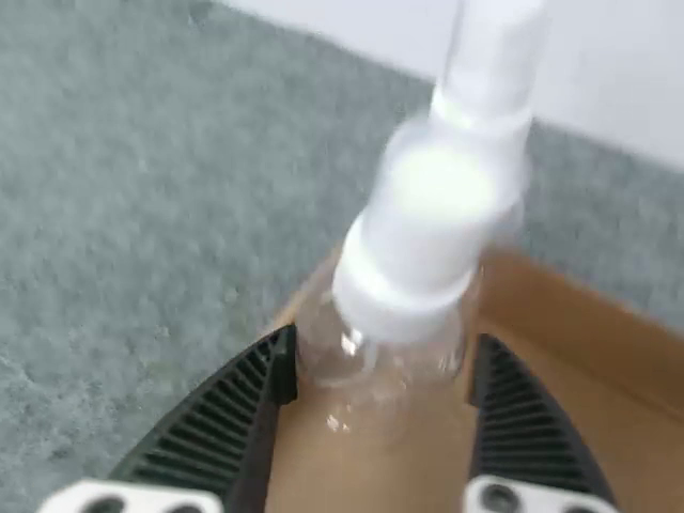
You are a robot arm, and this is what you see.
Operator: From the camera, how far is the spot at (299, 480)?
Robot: That's 0.180 m.
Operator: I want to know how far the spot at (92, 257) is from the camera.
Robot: It's roughly 0.227 m from the lens.
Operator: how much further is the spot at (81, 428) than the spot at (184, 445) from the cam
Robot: Just about 0.100 m.
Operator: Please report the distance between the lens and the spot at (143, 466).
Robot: I'd estimate 0.079 m.
